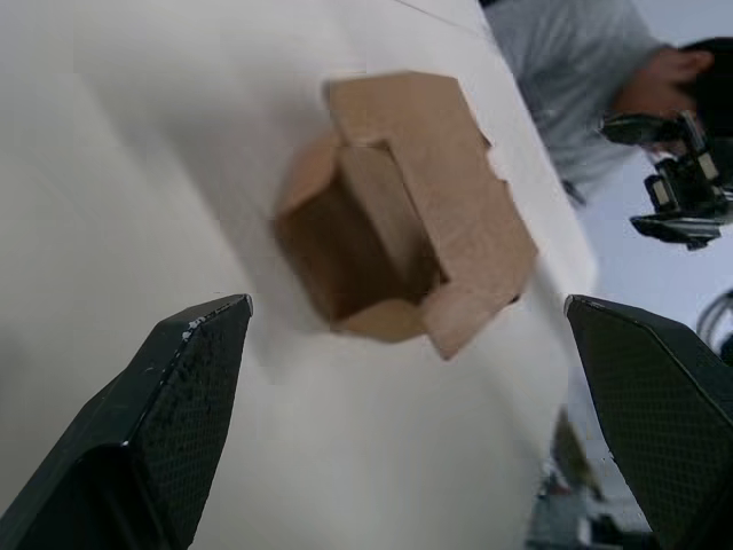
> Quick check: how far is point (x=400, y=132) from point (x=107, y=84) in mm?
~89 millimetres
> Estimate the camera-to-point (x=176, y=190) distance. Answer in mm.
~134 millimetres
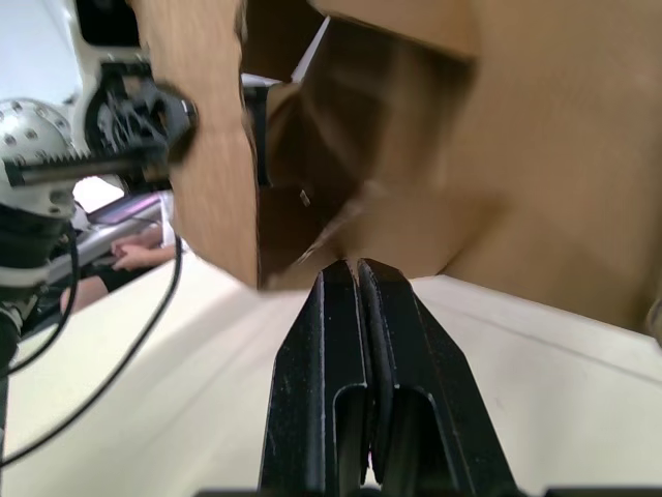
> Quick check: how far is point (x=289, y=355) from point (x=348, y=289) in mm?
~19 millimetres
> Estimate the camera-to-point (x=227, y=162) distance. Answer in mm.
~103 millimetres
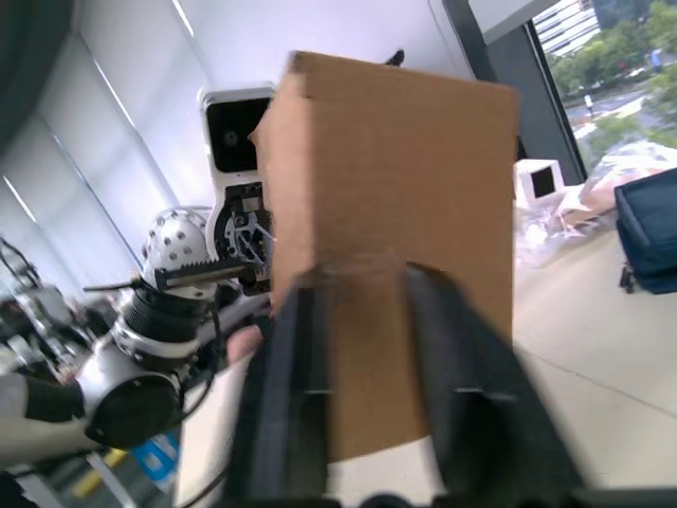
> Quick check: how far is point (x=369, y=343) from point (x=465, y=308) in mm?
~34 millimetres
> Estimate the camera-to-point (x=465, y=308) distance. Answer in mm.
~78 millimetres
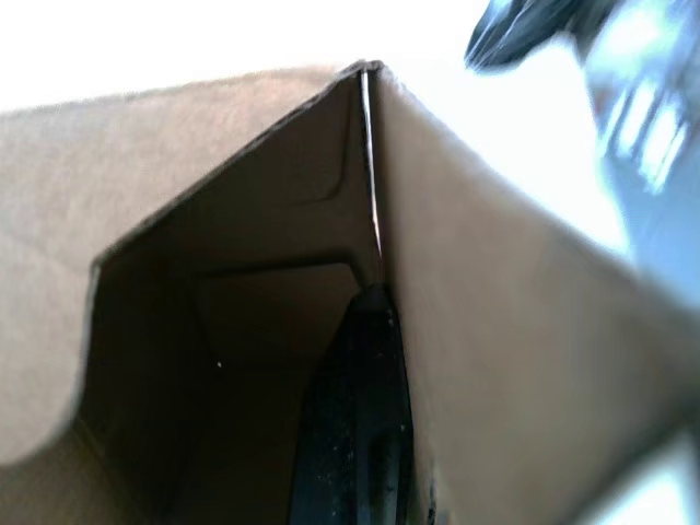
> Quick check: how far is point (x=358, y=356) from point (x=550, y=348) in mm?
~29 millimetres
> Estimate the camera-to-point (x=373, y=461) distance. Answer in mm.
~56 millimetres
